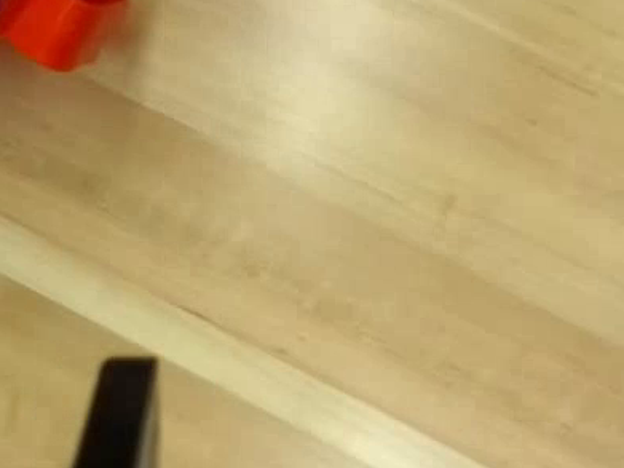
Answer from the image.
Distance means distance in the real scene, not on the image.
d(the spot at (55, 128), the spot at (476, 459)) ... 0.24 meters
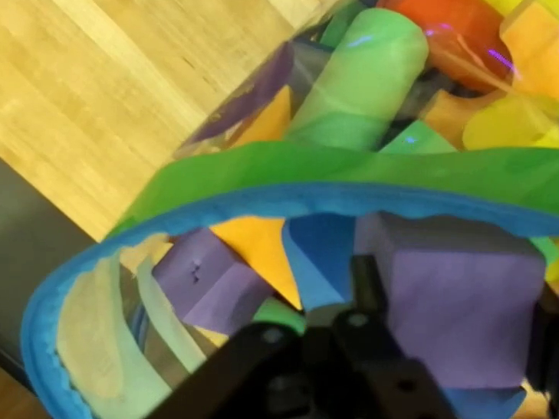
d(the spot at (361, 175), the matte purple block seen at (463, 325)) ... 0.05 meters
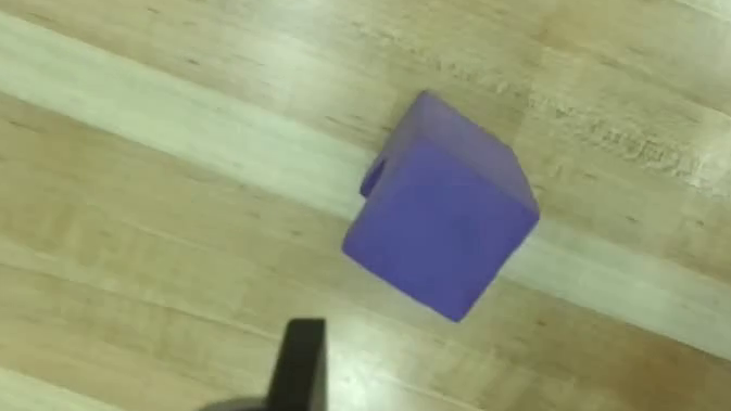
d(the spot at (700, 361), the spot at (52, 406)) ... 0.25 meters
